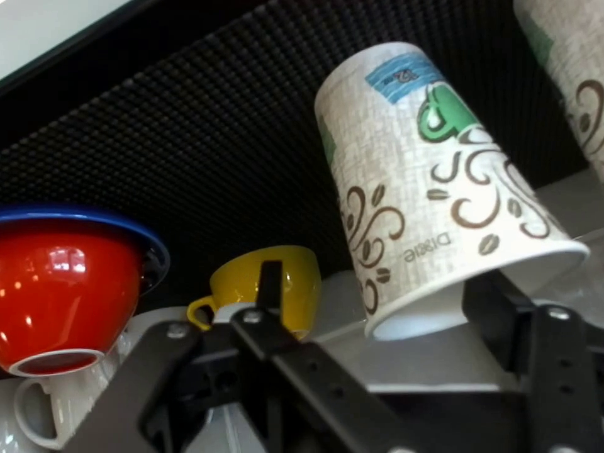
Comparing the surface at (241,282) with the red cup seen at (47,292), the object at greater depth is the surface at (241,282).
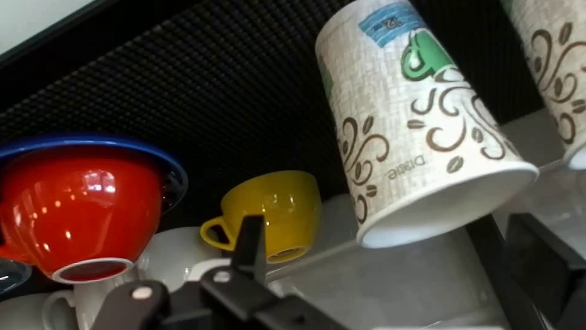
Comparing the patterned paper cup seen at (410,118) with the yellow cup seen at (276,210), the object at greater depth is the yellow cup.
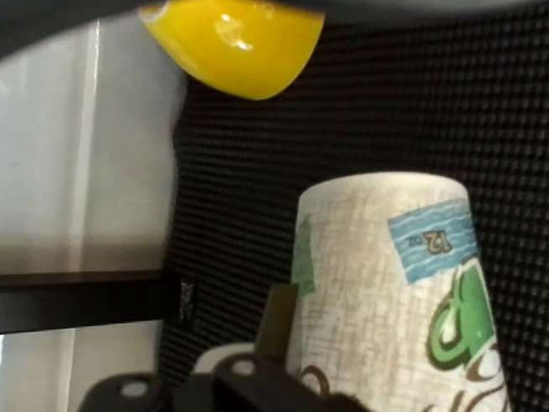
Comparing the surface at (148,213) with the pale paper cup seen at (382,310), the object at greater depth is the surface at (148,213).
